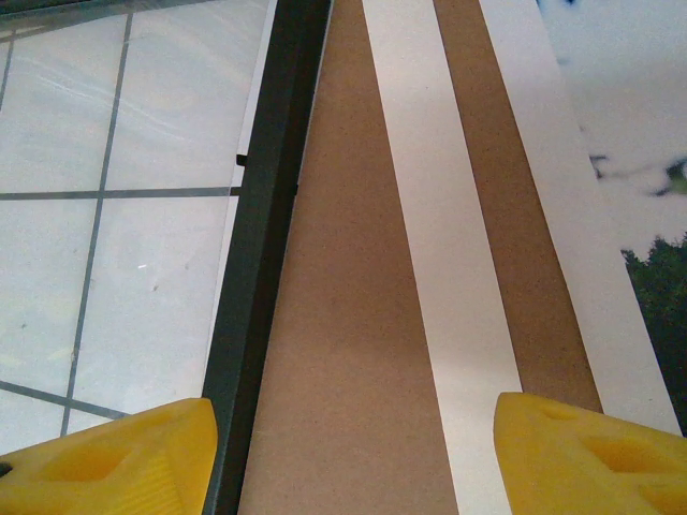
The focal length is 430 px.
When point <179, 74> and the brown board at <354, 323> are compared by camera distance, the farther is point <179, 74>.
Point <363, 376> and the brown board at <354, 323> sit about 0.018 m from each other.
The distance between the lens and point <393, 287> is 0.143 m.
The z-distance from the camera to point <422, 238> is 0.142 m.
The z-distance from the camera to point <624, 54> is 0.125 m.
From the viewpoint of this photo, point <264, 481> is 0.151 m away.
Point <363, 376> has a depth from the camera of 0.143 m.
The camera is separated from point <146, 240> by 0.190 m.
